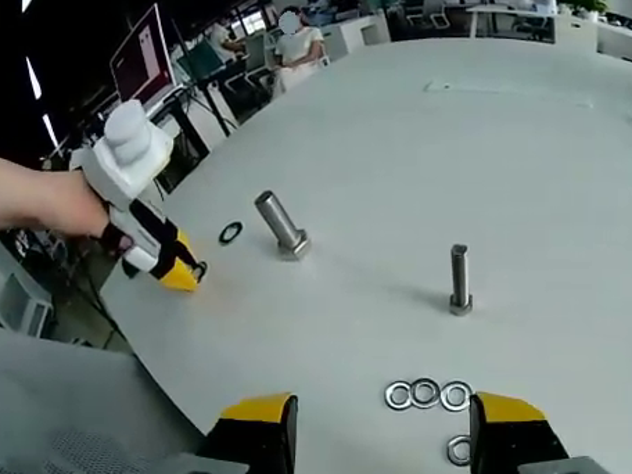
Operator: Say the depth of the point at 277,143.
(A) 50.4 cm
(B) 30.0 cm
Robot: (A) 50.4 cm
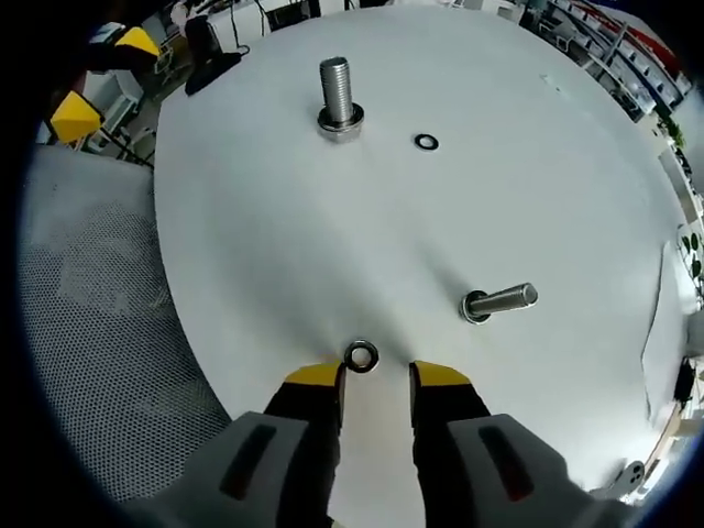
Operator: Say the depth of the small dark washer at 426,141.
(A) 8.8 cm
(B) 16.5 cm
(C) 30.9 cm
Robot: (B) 16.5 cm
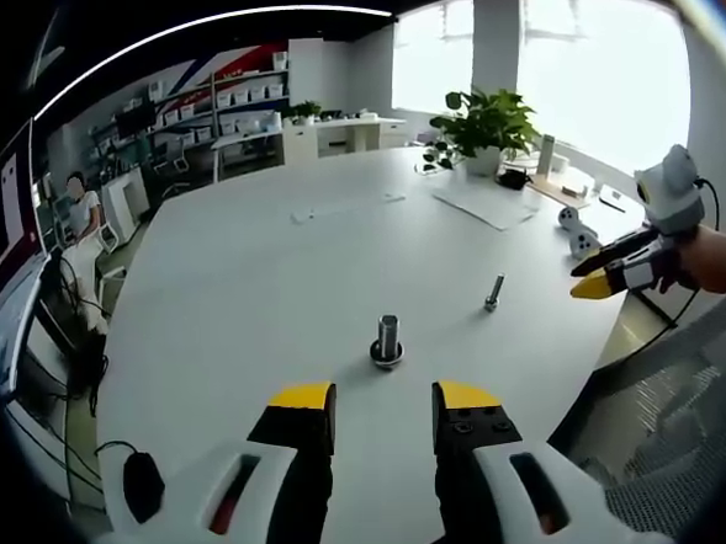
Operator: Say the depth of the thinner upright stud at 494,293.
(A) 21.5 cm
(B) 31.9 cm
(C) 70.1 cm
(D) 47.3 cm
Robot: (B) 31.9 cm
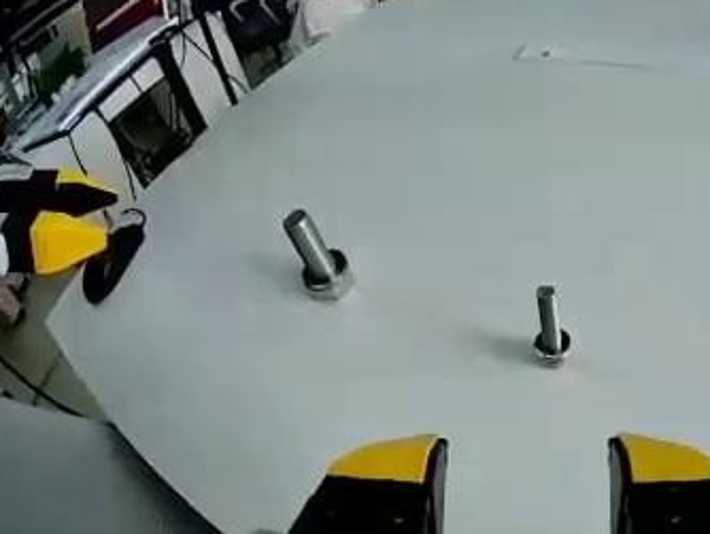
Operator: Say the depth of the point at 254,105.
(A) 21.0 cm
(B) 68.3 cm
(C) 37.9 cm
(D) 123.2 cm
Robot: (B) 68.3 cm
